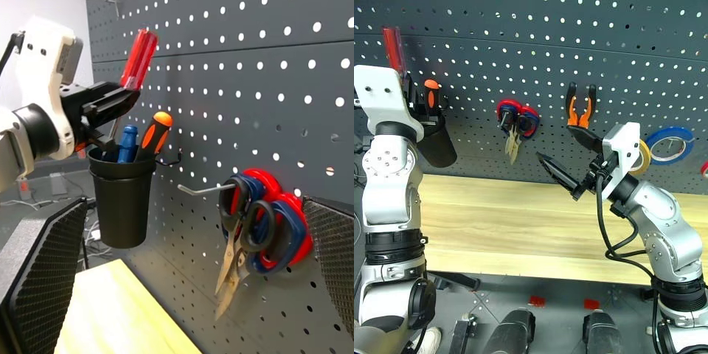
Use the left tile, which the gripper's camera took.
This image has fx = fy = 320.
Q1. What is the range offset of pixel column 126, row 185 behind pixel column 92, row 109? Give it in centimeters. Round it.
A1. Approximately 6 cm.

Q2. What is the range offset of pixel column 143, row 217 behind pixel column 323, row 62? Give it in centimeters. Round it.
A2. Approximately 20 cm.

Q3. What is the range offset of pixel column 326, row 255 behind pixel column 10, row 352? Give it in centimeters. Round it.
A3. Approximately 4 cm.

Q4. What is the range offset of the black cup at pixel column 121, row 197 behind pixel column 42, row 91? Give it in centimeters. Round it.
A4. Approximately 10 cm.

Q5. How far would I have to move to get from the black cup at pixel column 121, row 197 to pixel column 42, row 91 in a straight line? Give it in centimeters. Round it.
A5. Approximately 15 cm.

